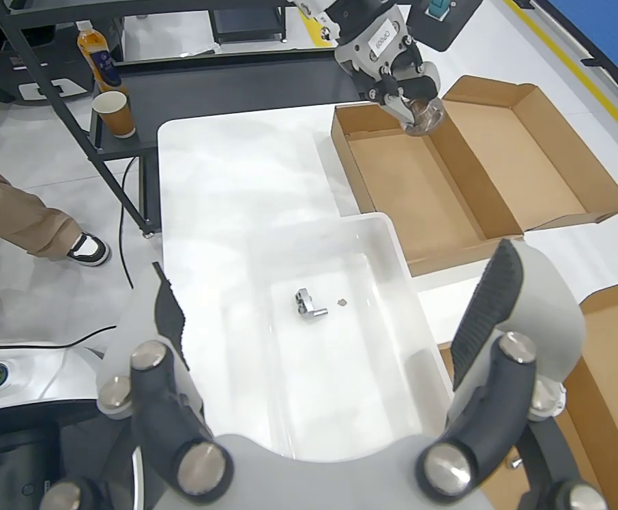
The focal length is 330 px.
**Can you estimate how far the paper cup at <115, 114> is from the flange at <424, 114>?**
around 68.5 cm

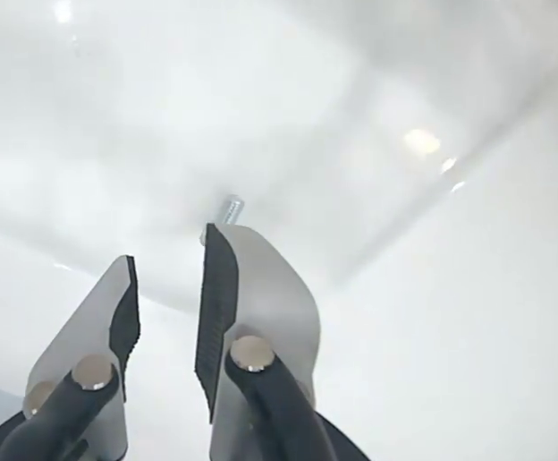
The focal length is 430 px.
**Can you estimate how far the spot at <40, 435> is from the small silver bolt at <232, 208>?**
around 11.8 cm

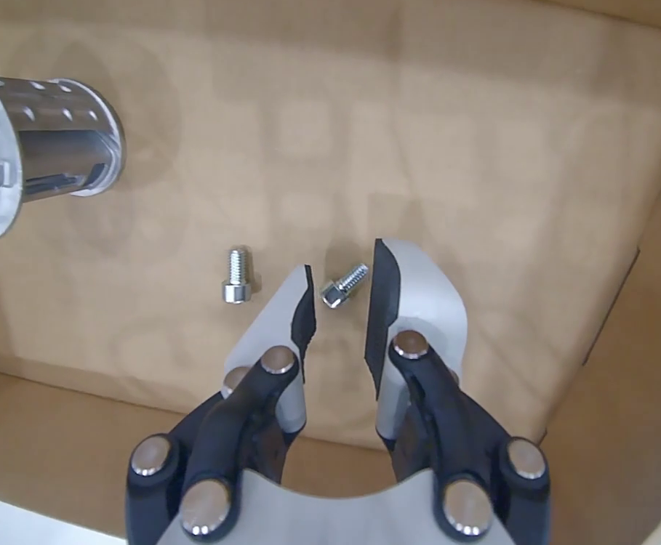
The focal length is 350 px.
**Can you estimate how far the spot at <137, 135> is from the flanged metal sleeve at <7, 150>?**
around 5.3 cm

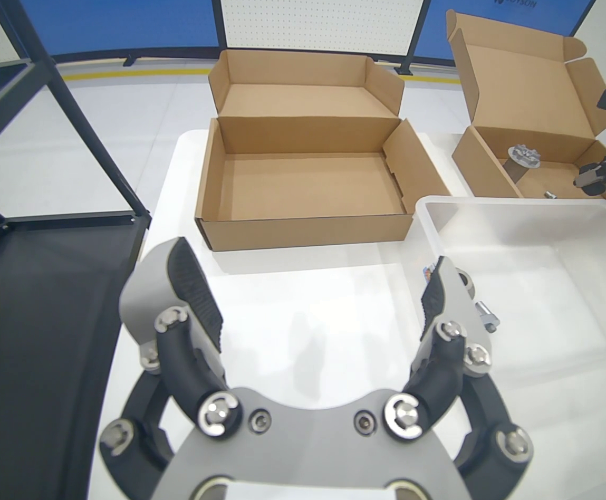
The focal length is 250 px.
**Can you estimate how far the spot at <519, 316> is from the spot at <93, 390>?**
around 58.5 cm

